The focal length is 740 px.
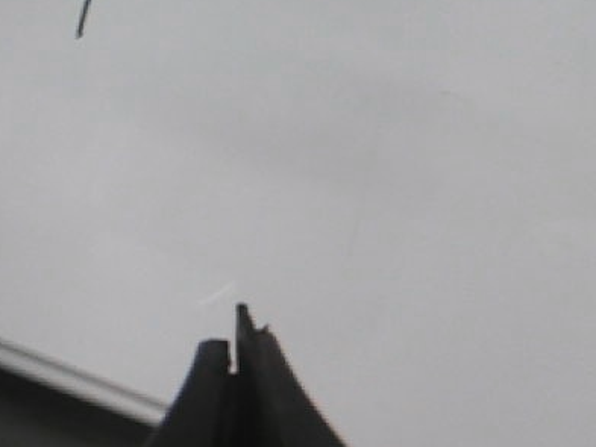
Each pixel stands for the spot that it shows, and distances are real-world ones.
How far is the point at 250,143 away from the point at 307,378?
0.502 ft

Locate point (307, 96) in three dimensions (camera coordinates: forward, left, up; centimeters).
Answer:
(40.9, -0.5, 7.0)

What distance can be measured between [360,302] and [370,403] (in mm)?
68

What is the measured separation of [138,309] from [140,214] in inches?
2.57

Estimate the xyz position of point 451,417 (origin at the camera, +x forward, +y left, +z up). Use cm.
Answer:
(46.5, -9.0, -11.5)

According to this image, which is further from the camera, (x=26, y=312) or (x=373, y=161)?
(x=26, y=312)

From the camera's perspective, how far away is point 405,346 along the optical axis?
0.45m

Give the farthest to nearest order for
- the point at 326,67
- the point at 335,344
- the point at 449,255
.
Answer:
the point at 335,344
the point at 449,255
the point at 326,67

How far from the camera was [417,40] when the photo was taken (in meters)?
0.39

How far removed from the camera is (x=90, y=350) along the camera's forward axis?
19.14 inches

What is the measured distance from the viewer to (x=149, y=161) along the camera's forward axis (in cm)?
43.5

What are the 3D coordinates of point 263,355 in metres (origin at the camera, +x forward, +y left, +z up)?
(0.105, 0.005, -0.018)

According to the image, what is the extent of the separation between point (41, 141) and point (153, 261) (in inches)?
3.94

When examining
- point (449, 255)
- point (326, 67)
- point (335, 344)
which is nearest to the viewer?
point (326, 67)

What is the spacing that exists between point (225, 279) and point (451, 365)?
142mm

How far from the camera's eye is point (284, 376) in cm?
10.0

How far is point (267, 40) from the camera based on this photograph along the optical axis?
1.315 feet

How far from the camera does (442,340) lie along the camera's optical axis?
449 mm

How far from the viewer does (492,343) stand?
1.459 feet

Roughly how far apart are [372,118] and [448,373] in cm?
15.9

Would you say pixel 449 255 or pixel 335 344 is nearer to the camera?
pixel 449 255

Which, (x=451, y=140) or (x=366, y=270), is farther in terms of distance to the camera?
(x=366, y=270)

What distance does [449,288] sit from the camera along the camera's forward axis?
1.434ft
